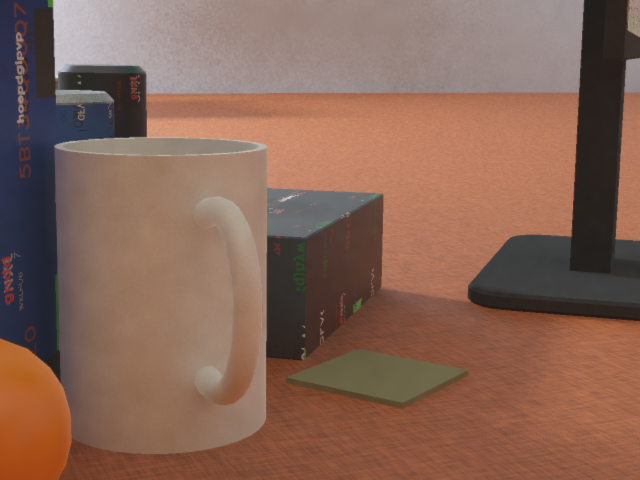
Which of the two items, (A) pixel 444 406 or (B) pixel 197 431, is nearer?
(B) pixel 197 431

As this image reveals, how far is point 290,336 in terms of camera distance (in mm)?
524

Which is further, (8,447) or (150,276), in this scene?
(150,276)

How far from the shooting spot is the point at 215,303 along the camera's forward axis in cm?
40.0

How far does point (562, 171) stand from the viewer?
1.376 meters

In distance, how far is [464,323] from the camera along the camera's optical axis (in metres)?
0.601

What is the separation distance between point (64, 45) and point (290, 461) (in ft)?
10.361

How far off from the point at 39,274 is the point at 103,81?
0.252 metres

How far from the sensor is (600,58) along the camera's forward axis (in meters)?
0.673

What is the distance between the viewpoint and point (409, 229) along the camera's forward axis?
914 mm

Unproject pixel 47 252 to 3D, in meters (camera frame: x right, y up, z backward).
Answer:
(-0.106, -0.005, -0.431)

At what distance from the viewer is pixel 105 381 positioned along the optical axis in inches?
15.78

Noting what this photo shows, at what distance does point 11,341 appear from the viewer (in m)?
0.411

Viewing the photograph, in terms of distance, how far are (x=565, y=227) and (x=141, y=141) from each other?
55.6 cm

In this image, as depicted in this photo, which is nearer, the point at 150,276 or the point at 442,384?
the point at 150,276

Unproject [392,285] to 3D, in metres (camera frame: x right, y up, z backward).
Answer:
(0.046, -0.029, -0.696)

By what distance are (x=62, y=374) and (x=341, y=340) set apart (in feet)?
0.585
